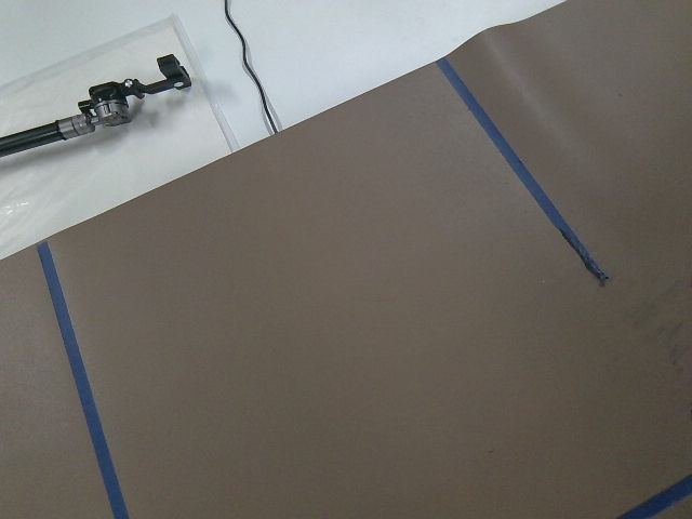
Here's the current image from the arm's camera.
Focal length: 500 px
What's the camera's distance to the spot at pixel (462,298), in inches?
Approximately 15.9 in.
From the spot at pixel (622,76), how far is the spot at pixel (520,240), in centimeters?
About 19.5 cm, straight-line.
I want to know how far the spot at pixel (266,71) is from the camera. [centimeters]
Around 62.2 cm.
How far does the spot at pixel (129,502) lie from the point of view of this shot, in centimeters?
Approximately 37.0 cm.
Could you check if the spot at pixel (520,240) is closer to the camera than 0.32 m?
nope
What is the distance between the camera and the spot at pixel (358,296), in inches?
It's about 16.2 in away.
